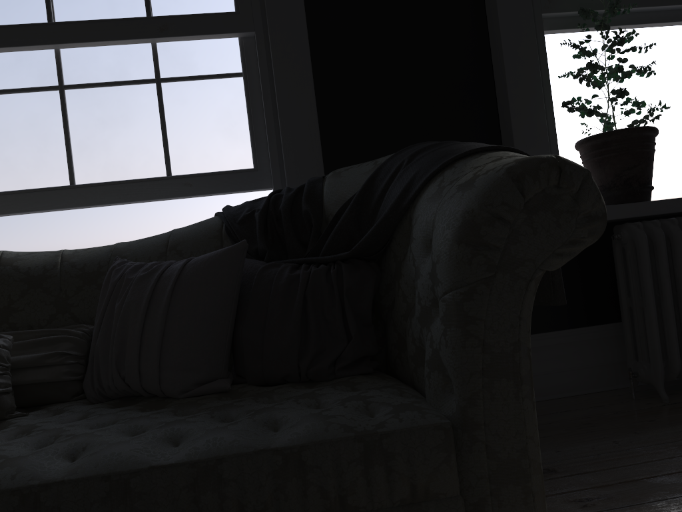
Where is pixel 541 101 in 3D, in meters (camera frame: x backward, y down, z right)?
(-2.87, -0.81, 0.97)

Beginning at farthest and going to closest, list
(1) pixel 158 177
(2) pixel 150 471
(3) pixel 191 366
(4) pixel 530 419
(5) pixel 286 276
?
(1) pixel 158 177 → (5) pixel 286 276 → (3) pixel 191 366 → (4) pixel 530 419 → (2) pixel 150 471

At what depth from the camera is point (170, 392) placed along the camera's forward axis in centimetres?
163

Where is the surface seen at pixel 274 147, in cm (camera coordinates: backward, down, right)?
(-272, -55, -31)

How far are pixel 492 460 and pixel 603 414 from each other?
163 centimetres

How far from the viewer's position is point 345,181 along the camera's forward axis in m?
2.01

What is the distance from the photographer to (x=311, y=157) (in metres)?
2.72

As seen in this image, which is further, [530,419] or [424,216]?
[424,216]

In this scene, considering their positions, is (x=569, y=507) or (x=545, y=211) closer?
(x=545, y=211)

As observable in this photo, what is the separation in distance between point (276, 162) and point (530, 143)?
4.03 feet

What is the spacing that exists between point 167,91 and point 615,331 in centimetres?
250

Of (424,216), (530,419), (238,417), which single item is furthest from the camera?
(424,216)

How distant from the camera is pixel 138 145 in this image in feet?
8.93

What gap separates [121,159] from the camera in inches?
107

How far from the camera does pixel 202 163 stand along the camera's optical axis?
276cm

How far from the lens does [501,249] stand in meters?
1.21

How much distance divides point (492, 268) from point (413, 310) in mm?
413

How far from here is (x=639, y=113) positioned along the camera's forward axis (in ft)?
9.30

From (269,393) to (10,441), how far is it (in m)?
0.61

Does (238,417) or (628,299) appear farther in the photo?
(628,299)

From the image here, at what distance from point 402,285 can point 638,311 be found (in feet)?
5.43

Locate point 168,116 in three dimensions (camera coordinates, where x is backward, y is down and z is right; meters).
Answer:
(-2.74, -0.70, -0.80)

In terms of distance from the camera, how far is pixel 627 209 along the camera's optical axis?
2.74 m
